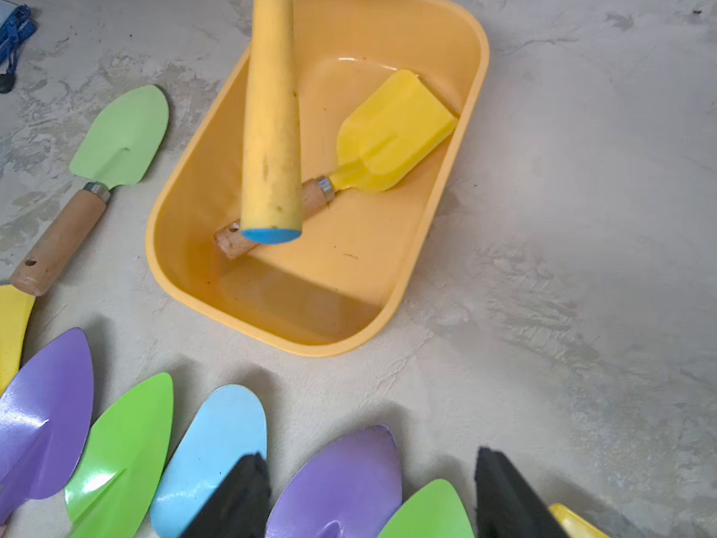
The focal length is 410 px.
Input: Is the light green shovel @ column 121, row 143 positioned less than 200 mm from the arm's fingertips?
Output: nope
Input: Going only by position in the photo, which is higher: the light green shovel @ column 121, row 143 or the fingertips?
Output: the light green shovel @ column 121, row 143
